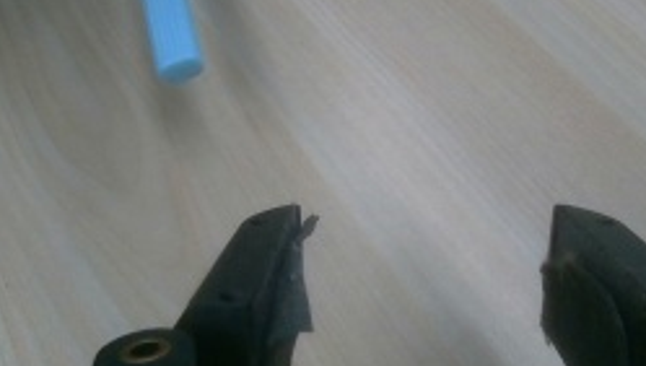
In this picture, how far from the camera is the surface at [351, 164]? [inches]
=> I'd estimate 6.6 inches.
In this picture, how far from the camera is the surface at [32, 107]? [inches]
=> I'd estimate 7.6 inches.
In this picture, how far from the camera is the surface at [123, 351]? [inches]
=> I'd estimate 2.7 inches.
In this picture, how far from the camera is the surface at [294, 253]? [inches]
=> I'd estimate 3.8 inches.
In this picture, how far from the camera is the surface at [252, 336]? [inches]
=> I'd estimate 2.7 inches.
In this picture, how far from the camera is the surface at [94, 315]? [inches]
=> I'd estimate 6.2 inches.
